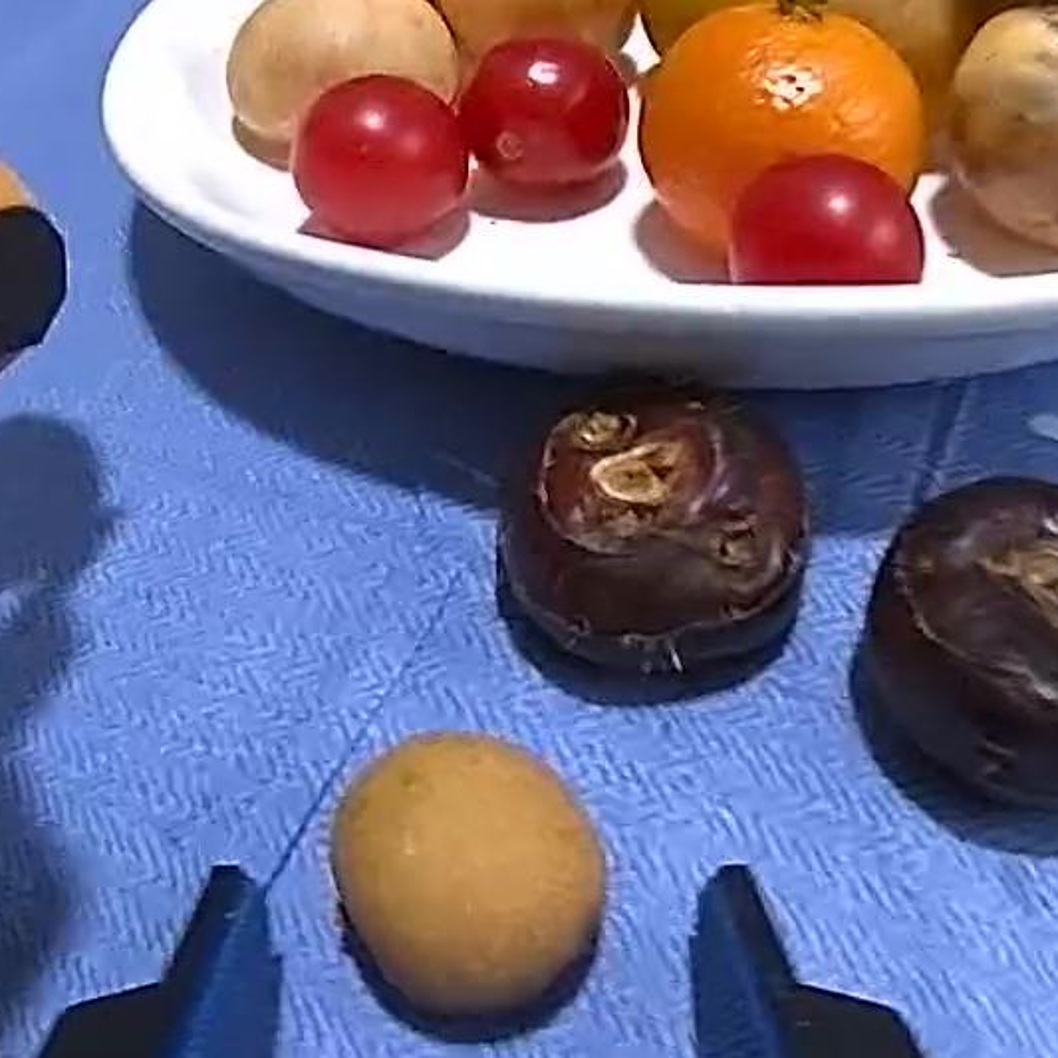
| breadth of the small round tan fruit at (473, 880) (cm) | 2.6 |
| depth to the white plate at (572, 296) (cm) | 14.5 |
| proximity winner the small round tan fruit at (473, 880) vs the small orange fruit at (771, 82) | small round tan fruit |
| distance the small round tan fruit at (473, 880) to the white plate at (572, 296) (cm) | 7.1 |
